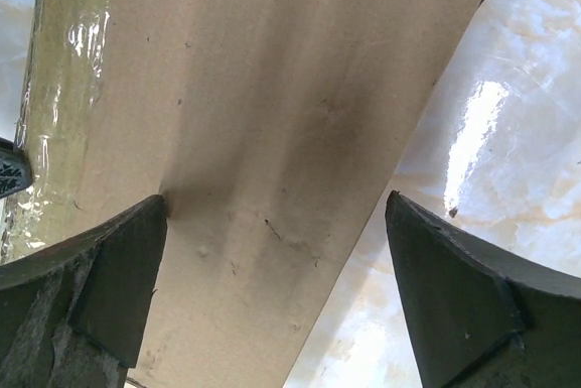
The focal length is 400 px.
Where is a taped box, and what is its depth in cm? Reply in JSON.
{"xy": [238, 60], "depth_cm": 12.4}
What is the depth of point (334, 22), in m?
0.115
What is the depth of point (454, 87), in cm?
14.4
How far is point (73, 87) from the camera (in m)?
0.141
